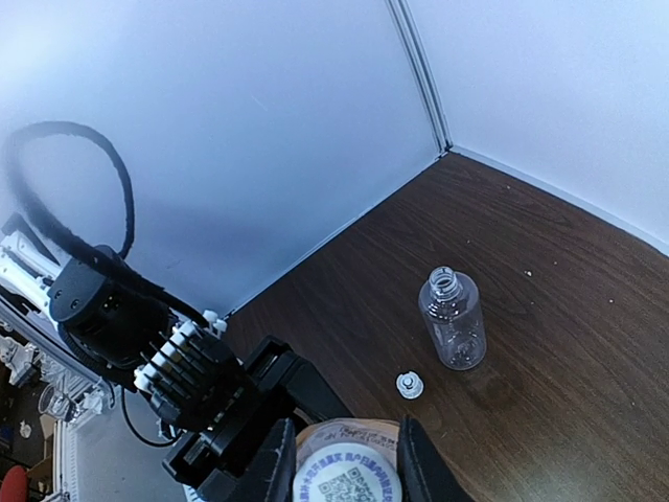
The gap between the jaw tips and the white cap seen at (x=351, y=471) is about 2 centimetres.
